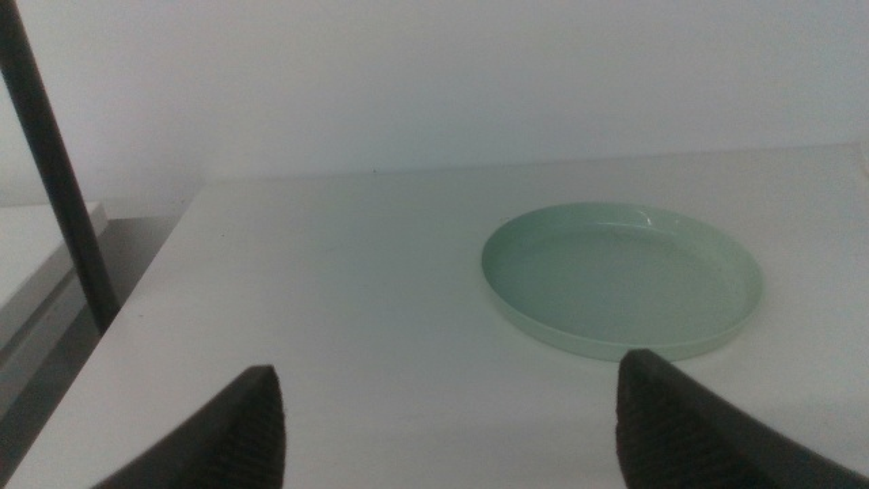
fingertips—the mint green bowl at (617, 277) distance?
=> approximately 0.34 m
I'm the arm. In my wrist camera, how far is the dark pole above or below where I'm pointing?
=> 0.03 m up
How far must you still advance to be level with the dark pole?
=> approximately 0.26 m
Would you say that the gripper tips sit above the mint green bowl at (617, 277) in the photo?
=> no
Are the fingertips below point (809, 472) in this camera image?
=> no
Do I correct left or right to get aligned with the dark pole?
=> left
